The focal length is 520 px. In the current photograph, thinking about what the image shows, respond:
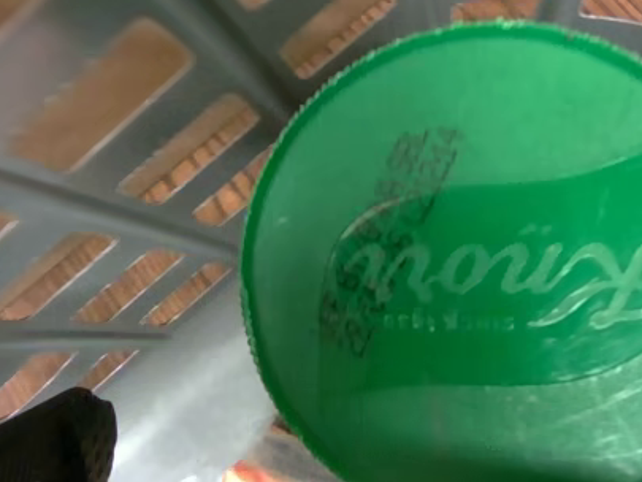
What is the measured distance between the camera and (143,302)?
0.407 feet

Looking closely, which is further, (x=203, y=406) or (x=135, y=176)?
(x=203, y=406)

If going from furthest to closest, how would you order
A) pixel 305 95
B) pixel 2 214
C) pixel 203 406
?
pixel 203 406, pixel 305 95, pixel 2 214

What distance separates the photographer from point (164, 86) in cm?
7.6

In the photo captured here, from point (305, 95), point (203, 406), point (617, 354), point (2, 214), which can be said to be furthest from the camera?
point (203, 406)

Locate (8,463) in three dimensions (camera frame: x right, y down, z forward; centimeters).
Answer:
(-4.3, 3.1, 7.4)

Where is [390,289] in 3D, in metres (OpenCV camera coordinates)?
(0.008, 0.006, 0.061)

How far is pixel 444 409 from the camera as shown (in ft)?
0.192

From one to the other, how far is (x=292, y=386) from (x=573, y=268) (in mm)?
35

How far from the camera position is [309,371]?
0.203 ft

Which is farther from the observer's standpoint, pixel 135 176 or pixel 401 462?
pixel 135 176

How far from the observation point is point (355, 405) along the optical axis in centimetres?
6.0

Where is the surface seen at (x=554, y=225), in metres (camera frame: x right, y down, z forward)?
(0.026, -0.002, 0.057)

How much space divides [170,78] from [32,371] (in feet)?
0.265

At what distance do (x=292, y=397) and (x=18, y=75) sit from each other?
0.050 m

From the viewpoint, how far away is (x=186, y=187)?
0.101m

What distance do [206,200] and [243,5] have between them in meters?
0.044

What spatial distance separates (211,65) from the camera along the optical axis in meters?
0.078

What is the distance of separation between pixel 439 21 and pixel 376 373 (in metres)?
0.071

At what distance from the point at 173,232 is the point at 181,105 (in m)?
0.035

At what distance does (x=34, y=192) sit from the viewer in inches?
3.09

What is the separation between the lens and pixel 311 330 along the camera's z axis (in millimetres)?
62
